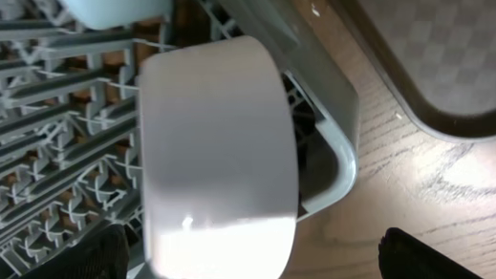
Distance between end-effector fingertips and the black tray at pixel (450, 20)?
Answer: about 19.6 centimetres
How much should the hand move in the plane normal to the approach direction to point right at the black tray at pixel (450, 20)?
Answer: right: 12.7 centimetres; up: 4.9 centimetres
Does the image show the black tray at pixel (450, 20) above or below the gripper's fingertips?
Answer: above
